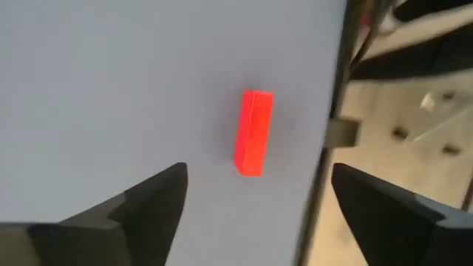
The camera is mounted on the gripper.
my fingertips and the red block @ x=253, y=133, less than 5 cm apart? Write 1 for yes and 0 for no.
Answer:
0
